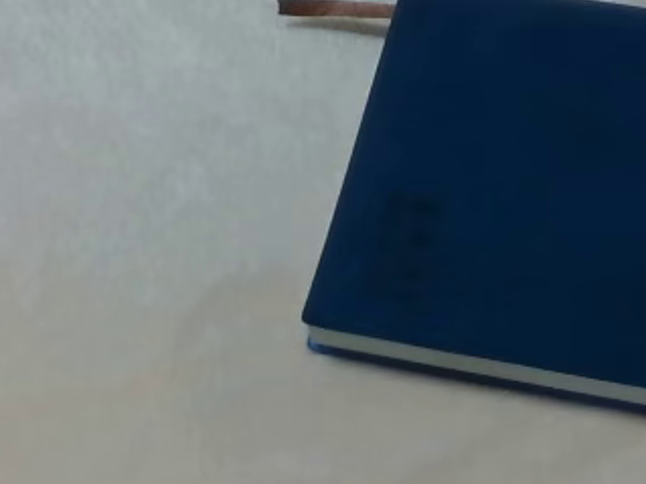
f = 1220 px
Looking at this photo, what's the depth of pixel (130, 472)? Estimated at 14.1 inches.
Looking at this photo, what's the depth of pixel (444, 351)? Estimated at 14.1 inches.
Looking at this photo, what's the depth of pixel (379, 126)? Estimated at 16.0 inches.
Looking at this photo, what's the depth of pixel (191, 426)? Estimated at 14.4 inches.
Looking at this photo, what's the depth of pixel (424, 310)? Estimated at 14.4 inches.
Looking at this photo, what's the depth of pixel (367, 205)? Estimated at 15.3 inches.
